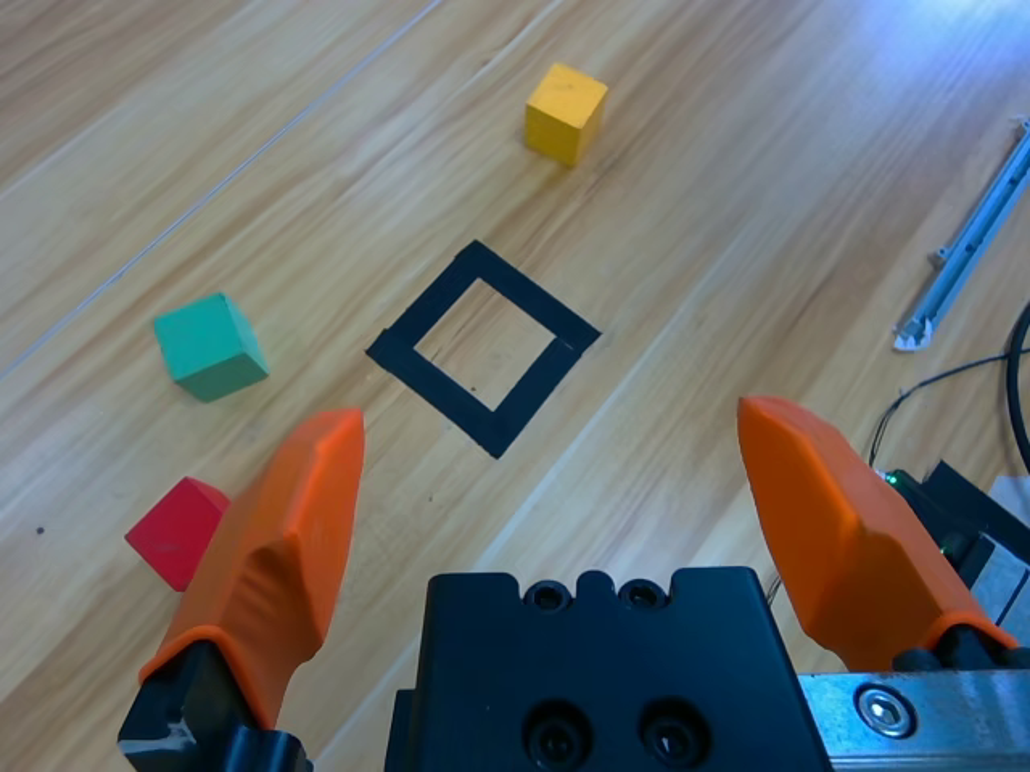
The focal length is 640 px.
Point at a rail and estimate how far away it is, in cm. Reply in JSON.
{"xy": [969, 242], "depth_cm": 41.3}
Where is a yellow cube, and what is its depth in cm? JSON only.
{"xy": [564, 110], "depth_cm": 39.4}
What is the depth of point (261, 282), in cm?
39.3
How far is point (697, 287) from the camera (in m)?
0.402
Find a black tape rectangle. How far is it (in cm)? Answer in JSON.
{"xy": [480, 344], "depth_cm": 38.4}
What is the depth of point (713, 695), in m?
0.067
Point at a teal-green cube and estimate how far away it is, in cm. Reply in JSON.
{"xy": [211, 344], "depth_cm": 33.5}
